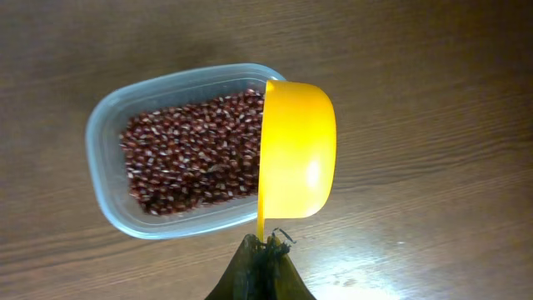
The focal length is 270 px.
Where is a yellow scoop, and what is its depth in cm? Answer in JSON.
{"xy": [298, 133], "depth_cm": 10.3}
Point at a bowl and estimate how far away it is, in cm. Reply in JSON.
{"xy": [184, 87], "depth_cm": 21.0}
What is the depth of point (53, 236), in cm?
25.2
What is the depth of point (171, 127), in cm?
23.3
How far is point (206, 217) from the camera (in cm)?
20.4
